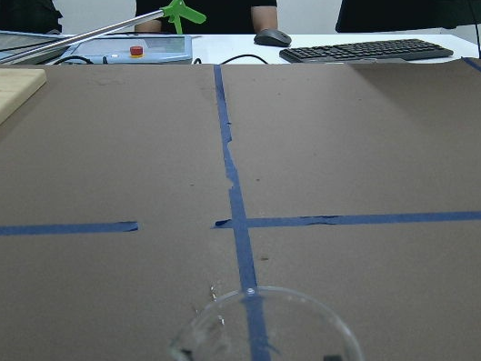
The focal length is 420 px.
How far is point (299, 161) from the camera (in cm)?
38.3
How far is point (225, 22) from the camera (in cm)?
144.9
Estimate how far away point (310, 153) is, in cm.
39.8
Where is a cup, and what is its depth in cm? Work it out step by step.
Pixel: (259, 326)
Endpoints: (185, 327), (346, 327)
Size in pixels = 346 - 185 = 161 px
Actual size ≈ 8.5 cm
Depth = focal length * actual size / size in pixels = 420 * 8.5 / 161 = 22.2 cm
